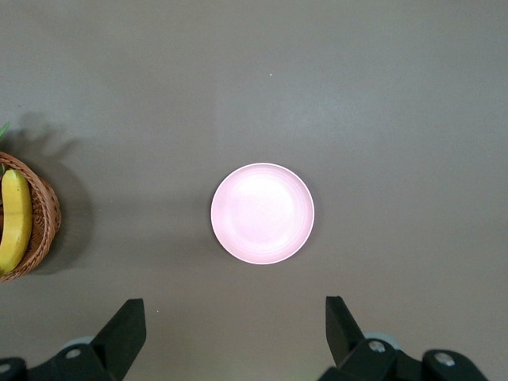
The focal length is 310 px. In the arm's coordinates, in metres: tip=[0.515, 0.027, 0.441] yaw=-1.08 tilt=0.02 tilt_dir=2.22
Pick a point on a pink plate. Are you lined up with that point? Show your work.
Pink plate: at (262, 204)
Spot straight below the gripper: (253, 195)
Offset right in the image ~ 0.018 m
Offset up in the image ~ -0.017 m
Image right, in the arm's axes = (cos(yaw), sin(yaw)) = (cos(-1.08), sin(-1.08)) = (0.471, -0.882)
Image up, in the arm's axes = (-sin(yaw), cos(yaw)) = (0.882, 0.471)
Move = offset right * image right + offset up * image up = 0.018 * (0.471, -0.882) + (-0.017) * (0.882, 0.471) = (-0.007, -0.024) m
Target = tip + move = (0.515, 0.027) + (-0.007, -0.024) = (0.508, 0.003) m
Length of the move = sqrt((-0.007)**2 + (-0.024)**2) = 0.025 m
Lined up (within 0.02 m)? 0.025 >= 0.02, so no
